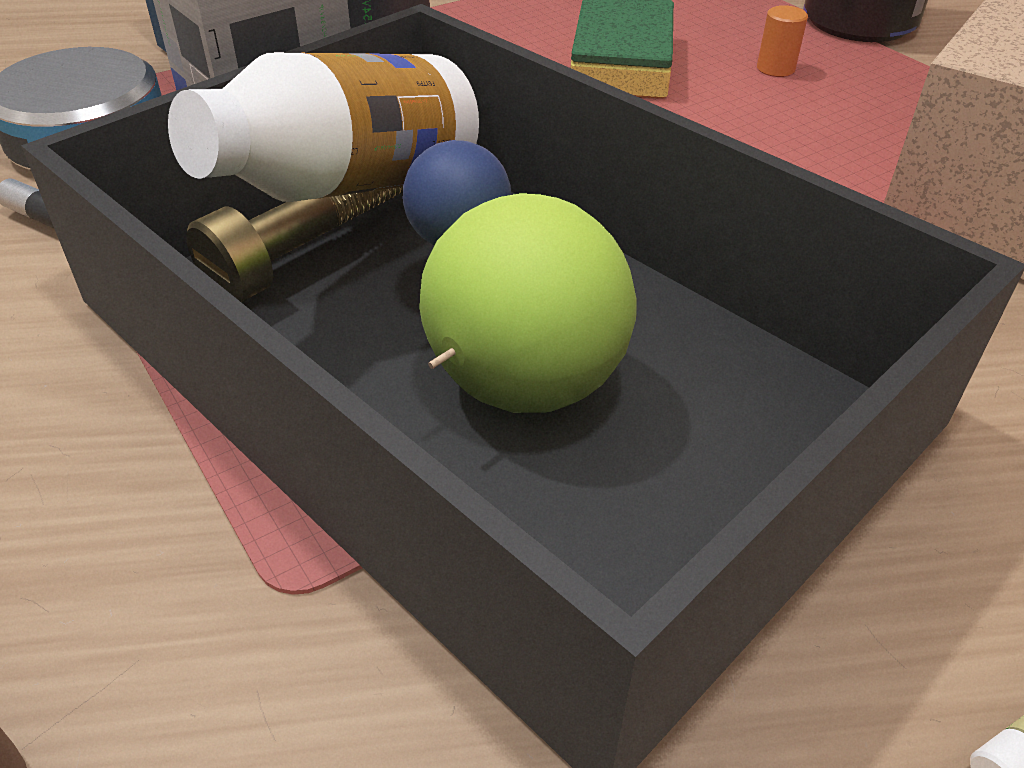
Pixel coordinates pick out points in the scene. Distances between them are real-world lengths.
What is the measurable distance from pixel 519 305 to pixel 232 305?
0.089 metres

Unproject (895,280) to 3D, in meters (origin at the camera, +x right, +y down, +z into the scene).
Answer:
(0.137, -0.037, 0.326)

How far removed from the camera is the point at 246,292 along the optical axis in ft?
1.239

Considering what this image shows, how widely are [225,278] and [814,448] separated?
25.0 cm

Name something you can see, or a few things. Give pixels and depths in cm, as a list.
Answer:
- ball (450, 185): 33.9 cm
- bolt (267, 237): 38.5 cm

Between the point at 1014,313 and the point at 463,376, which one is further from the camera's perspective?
the point at 1014,313

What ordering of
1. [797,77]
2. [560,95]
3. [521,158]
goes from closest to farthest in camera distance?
[560,95] < [521,158] < [797,77]

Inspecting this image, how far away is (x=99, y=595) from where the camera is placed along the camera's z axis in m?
0.292

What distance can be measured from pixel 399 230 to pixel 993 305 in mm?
256

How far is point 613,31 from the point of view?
0.548 m

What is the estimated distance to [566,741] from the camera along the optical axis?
24.5 centimetres

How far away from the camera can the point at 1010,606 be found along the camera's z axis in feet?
0.961

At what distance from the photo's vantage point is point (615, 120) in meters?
0.385

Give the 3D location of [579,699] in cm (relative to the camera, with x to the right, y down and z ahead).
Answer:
(1.7, 7.8, 22.5)

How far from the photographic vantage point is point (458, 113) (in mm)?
382

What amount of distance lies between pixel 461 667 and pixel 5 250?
0.307 metres

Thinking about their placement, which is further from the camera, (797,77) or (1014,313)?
(797,77)

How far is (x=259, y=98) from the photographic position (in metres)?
0.322
